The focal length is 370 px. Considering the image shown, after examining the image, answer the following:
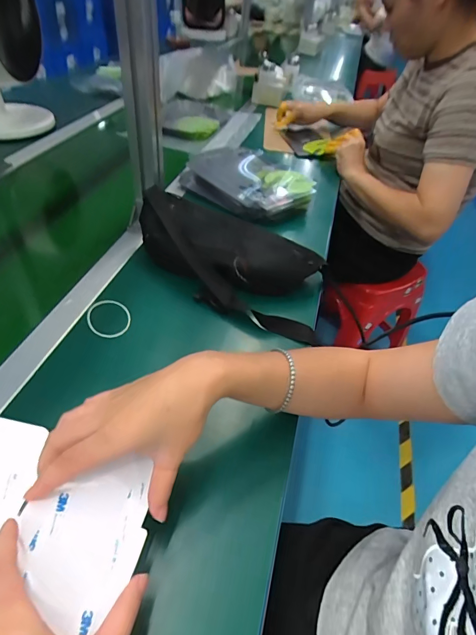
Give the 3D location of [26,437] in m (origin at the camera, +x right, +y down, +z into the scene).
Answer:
(-0.184, 0.104, 0.322)

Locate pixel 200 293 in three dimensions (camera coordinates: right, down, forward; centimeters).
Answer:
(-5.3, -3.3, 51.6)

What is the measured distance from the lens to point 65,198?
941mm

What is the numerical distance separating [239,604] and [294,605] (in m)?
0.16

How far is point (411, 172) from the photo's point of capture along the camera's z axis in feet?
2.74

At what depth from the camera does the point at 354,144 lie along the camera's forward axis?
0.84 meters

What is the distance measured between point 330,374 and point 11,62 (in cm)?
75.6

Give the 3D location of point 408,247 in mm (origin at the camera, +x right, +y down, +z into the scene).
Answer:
(428, -177, 932)

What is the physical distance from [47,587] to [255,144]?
3.476ft

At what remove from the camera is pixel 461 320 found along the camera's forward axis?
300mm

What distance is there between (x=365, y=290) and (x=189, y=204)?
619mm

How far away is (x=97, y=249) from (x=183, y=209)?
31.5cm

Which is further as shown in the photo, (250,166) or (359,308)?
(359,308)

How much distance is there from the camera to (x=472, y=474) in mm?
246

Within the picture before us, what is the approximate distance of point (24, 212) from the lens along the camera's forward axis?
34.33 inches

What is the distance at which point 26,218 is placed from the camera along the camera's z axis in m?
0.88

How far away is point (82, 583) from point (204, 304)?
336 millimetres

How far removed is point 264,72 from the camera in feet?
3.17

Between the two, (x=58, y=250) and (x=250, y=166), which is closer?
(x=250, y=166)

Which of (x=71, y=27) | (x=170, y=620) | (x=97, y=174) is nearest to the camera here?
(x=170, y=620)

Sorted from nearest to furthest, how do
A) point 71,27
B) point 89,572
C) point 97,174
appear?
point 89,572 < point 97,174 < point 71,27

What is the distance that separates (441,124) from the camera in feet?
2.30
